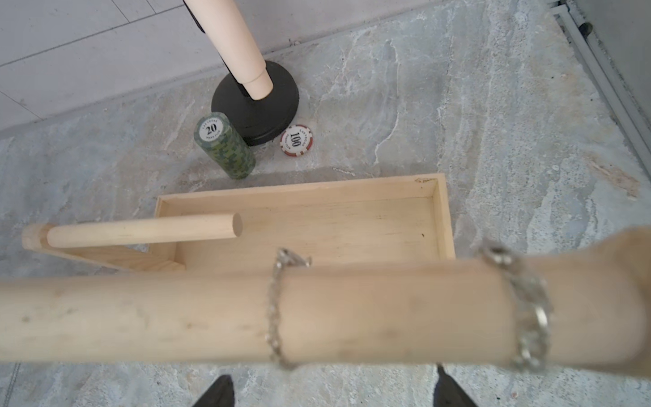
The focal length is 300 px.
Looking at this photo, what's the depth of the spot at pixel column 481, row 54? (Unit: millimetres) 361 millimetres
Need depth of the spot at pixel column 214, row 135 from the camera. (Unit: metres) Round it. 0.31 metres
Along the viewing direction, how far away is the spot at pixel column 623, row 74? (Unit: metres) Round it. 0.36 metres
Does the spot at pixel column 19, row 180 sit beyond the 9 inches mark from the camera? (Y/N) Y
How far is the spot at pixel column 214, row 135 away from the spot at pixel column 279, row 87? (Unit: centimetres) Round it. 12 centimetres
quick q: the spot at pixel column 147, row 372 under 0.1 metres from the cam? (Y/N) N
